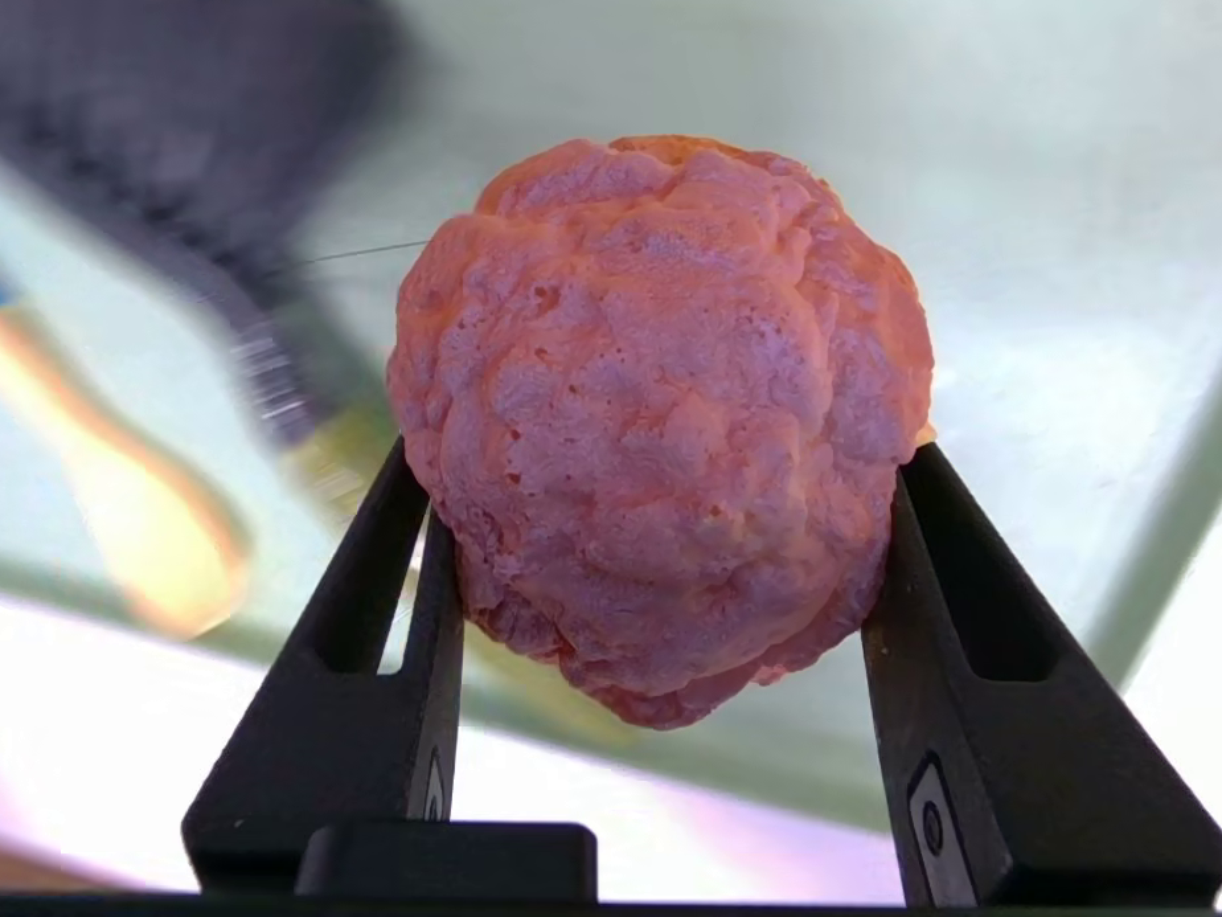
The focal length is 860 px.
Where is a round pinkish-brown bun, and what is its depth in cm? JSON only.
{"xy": [659, 369], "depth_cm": 9.1}
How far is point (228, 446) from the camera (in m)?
0.234
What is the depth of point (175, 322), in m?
0.222
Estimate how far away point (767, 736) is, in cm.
23.6
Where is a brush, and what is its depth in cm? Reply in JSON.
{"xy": [160, 524], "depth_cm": 25.0}
